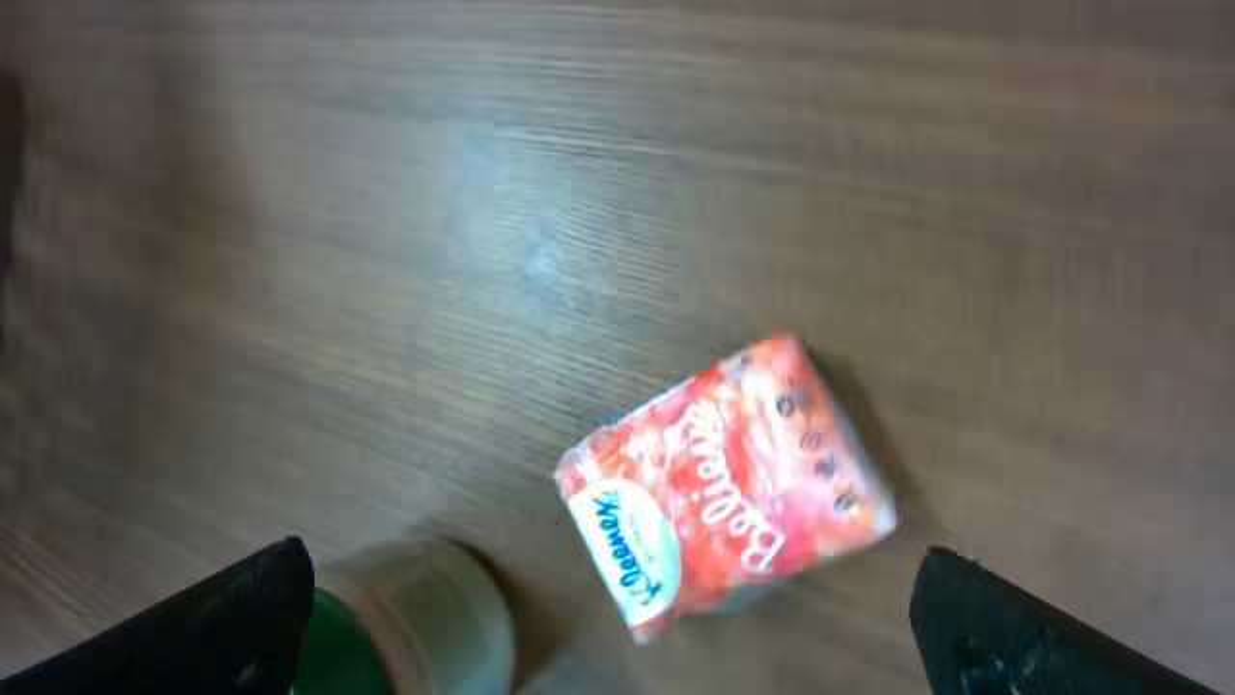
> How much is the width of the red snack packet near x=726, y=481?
7.3 centimeters
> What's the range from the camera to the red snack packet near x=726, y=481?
15.1 centimeters
